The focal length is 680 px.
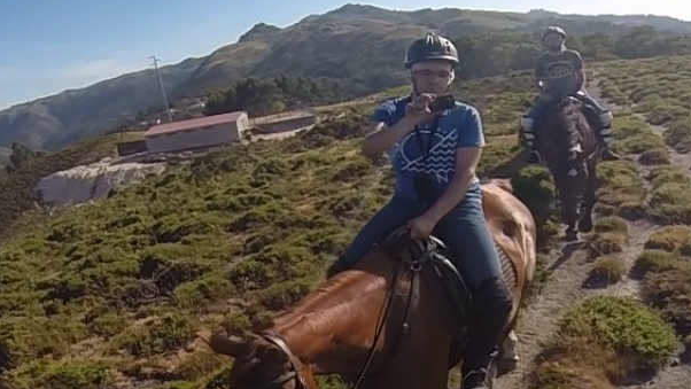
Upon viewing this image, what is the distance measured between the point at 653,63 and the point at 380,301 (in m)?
54.8

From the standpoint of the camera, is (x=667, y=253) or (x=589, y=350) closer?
(x=589, y=350)

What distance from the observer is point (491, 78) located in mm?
58649

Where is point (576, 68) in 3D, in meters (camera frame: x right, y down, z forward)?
(4.12, -2.34, 13.30)

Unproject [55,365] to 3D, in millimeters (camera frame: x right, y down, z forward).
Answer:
(-4845, 2860, 10730)

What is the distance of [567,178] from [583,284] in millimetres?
1980

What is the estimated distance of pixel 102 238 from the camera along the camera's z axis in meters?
21.7

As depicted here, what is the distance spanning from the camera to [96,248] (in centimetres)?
1993

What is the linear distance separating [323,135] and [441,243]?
105 ft

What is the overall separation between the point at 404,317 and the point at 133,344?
7307 millimetres

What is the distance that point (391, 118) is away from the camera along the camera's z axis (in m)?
6.64

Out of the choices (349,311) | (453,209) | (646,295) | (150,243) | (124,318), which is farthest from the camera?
(150,243)

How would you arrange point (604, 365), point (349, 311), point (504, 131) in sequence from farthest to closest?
point (504, 131)
point (604, 365)
point (349, 311)

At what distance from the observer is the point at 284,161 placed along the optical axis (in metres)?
30.8

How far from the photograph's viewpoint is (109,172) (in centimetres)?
4641

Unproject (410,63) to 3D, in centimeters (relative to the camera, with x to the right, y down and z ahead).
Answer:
(53, -117, 621)

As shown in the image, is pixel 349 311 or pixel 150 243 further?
pixel 150 243

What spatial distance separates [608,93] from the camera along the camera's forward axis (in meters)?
40.9

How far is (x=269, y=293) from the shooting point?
12797mm

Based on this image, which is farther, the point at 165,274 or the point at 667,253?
the point at 165,274

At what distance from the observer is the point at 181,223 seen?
20.4 metres

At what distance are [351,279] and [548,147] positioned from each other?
770 centimetres

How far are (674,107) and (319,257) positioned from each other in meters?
21.9
